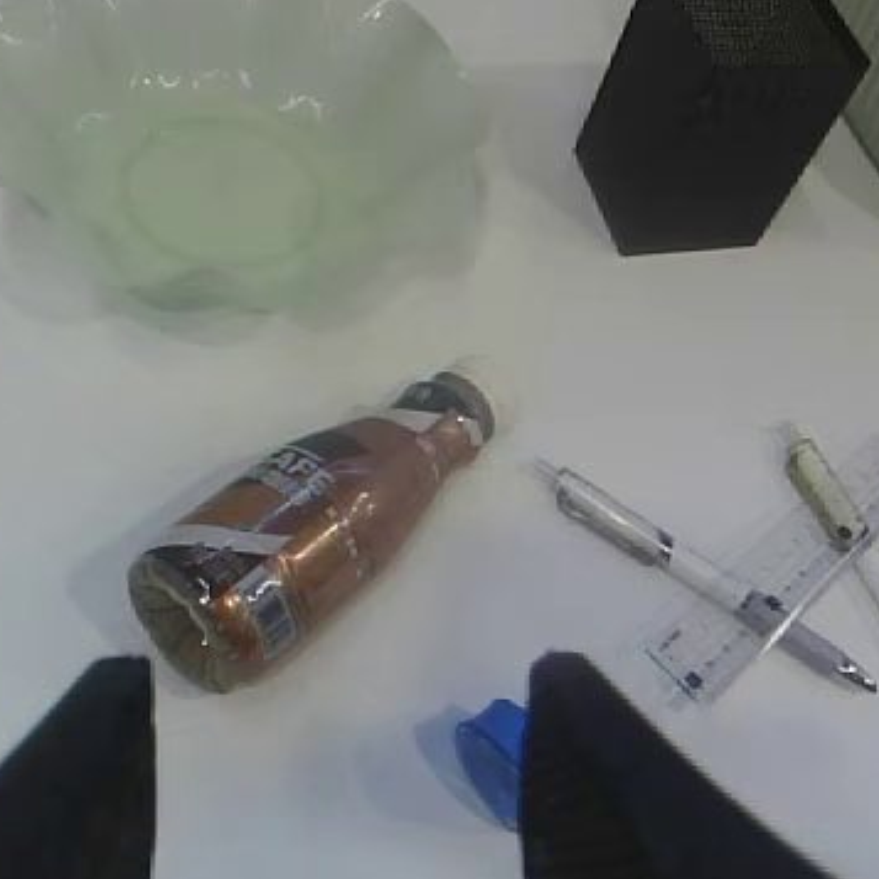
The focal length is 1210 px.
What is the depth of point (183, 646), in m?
0.405
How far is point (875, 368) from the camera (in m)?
0.548
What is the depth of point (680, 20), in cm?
49.6
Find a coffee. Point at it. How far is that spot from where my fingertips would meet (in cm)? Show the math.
Where the fingertips would meet: at (342, 742), depth ~ 12.0 cm
Coffee: at (313, 523), depth ~ 39.6 cm
Ahead = object depth - fingertip depth = 39.6 - 12.0 = 27.6 cm
Right of the fingertips ~ -0.4 cm
Down from the fingertips ~ 0.1 cm
Distance = sqrt(ahead**2 + right**2 + down**2) = sqrt(27.6**2 + (-0.4)**2 + 0.1**2) = 27.6 cm
